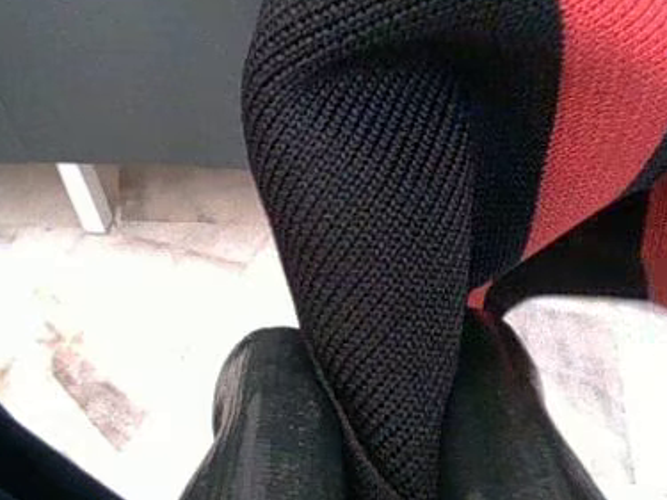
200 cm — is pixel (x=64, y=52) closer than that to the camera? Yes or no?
Yes

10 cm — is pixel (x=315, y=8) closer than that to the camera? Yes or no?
Yes

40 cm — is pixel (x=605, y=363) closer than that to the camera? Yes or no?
No

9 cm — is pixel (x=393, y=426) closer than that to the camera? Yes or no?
Yes

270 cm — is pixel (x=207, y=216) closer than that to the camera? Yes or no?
Yes

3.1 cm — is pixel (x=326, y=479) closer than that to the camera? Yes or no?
No

